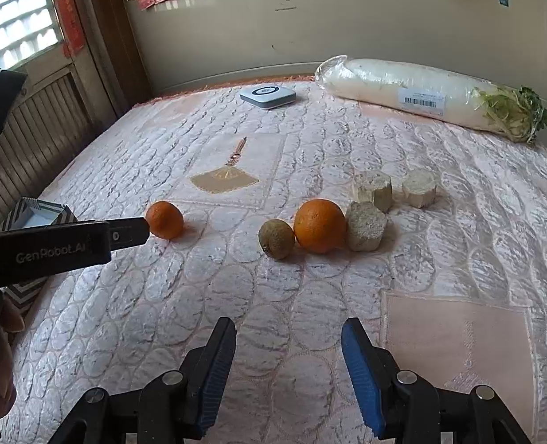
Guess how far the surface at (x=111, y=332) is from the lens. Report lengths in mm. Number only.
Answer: 158
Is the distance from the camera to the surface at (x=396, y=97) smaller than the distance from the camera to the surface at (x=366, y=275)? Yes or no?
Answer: No
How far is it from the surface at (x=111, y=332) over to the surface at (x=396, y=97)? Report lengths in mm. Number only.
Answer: 387
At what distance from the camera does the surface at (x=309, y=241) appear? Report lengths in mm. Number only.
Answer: 165
